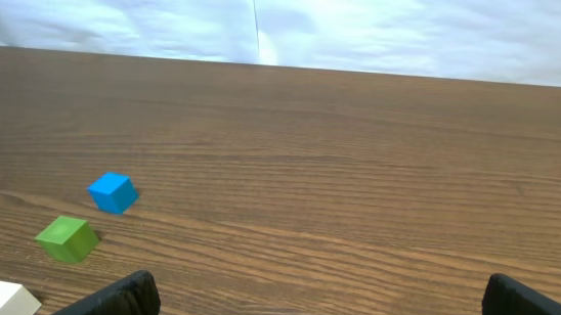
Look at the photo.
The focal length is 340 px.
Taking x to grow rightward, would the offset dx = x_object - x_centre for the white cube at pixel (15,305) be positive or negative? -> Negative.
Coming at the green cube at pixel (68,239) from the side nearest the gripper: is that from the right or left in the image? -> Right.
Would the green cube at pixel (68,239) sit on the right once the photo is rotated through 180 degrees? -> Yes.
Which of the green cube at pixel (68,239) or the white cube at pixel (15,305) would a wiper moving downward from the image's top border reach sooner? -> The green cube.
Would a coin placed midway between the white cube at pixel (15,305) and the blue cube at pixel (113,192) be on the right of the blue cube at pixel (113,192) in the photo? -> No.
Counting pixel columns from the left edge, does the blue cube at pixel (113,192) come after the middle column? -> No.
